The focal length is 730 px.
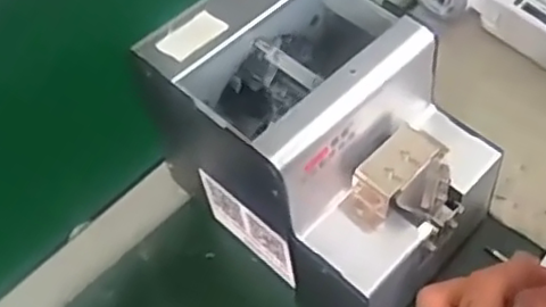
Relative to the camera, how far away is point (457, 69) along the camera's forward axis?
557 mm

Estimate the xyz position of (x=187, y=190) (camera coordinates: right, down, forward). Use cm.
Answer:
(-5.8, 2.4, 52.0)

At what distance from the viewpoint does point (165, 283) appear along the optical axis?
492 millimetres

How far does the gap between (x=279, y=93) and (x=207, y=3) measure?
0.247 ft

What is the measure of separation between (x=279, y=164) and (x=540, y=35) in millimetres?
279

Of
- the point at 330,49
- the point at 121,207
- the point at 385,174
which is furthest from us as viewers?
the point at 121,207

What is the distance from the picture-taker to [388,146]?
0.41m

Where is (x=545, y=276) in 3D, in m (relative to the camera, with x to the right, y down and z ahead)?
(0.142, 0.065, 0.374)

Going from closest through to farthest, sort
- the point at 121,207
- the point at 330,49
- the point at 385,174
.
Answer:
1. the point at 385,174
2. the point at 330,49
3. the point at 121,207

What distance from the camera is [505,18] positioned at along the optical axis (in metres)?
0.55

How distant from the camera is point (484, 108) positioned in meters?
0.54

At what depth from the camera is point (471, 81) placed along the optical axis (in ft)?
1.81

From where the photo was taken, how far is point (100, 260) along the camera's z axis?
1.666 ft

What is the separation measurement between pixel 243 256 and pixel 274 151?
148 mm

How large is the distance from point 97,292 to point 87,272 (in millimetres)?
22

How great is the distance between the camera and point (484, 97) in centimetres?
54.5

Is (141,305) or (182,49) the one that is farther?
(141,305)

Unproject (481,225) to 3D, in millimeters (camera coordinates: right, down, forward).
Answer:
(141, 49, 485)

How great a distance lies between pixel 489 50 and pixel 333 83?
23.7cm

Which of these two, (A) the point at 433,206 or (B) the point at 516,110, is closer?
(A) the point at 433,206

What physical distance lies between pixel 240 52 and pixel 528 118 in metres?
0.24

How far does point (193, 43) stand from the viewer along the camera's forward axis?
408mm
